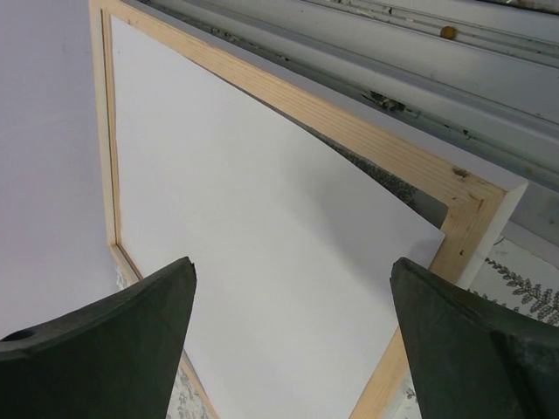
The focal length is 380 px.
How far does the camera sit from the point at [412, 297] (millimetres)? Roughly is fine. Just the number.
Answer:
118
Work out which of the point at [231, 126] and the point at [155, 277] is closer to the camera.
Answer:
point at [155, 277]
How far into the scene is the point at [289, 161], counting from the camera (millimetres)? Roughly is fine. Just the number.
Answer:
222
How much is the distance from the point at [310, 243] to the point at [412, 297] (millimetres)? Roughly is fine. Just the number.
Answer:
111
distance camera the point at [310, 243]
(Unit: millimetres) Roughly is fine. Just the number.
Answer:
226
